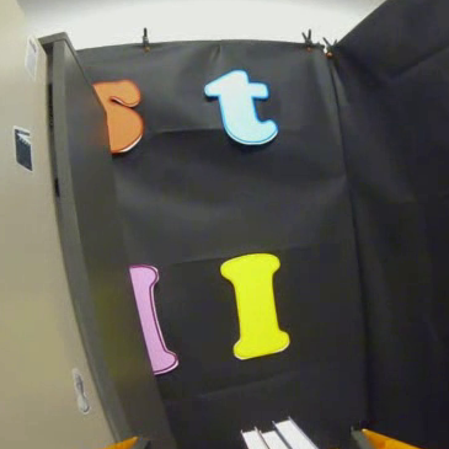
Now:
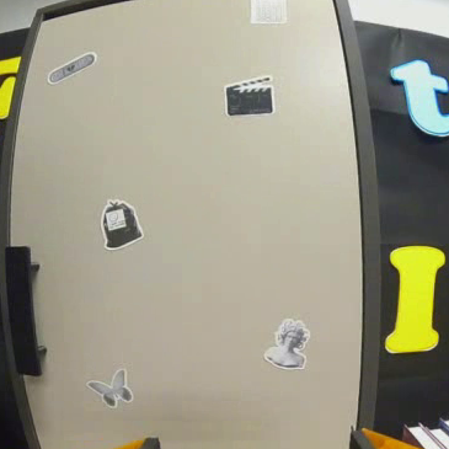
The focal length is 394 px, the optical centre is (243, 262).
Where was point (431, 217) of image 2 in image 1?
[257, 224]
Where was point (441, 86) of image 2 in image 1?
[259, 93]
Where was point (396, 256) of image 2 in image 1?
[228, 269]
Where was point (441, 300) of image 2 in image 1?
[283, 302]
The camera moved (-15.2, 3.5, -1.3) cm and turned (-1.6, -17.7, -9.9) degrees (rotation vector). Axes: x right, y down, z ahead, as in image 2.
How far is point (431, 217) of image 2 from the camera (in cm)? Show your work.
Same point in image 1: (257, 224)
Lens distortion: too large to triangulate
Estimated depth ~ 107.6 cm
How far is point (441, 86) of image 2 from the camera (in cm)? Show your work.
Same point in image 1: (259, 93)
Lens distortion: too large to triangulate
Estimated depth ~ 106.0 cm
